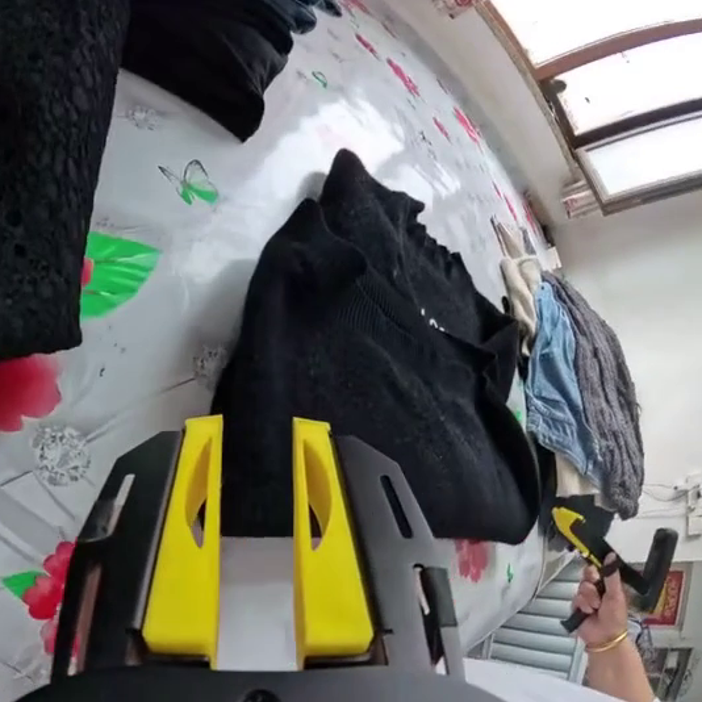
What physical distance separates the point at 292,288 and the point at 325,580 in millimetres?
234

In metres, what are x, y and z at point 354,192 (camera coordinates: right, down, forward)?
(0.008, -0.160, 0.365)

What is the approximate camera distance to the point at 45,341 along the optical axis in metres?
0.115

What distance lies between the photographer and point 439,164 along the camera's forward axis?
78.3 cm

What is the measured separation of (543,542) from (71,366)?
3.066ft

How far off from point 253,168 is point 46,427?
279 millimetres

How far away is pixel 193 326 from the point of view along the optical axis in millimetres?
226

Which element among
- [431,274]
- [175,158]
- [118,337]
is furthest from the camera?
[431,274]

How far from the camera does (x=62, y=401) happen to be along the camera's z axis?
15.1 centimetres

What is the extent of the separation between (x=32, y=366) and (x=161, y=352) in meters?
0.077

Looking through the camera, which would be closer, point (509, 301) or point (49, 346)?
point (49, 346)

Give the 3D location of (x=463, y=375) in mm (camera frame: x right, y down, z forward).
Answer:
(141, 27, 461)

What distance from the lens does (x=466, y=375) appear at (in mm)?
466

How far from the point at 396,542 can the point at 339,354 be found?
0.738 ft

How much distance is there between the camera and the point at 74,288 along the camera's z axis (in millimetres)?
130

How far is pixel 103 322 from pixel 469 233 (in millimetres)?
746

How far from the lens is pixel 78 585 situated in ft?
0.162

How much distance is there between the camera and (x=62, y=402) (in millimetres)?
150

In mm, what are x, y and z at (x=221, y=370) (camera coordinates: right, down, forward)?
(-85, 11, 234)

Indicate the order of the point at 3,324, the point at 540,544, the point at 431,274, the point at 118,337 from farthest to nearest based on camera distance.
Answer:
the point at 540,544
the point at 431,274
the point at 118,337
the point at 3,324

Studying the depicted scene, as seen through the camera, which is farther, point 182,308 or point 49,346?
point 182,308

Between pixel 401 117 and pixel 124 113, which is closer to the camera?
pixel 124 113

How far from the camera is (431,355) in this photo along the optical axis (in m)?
0.410
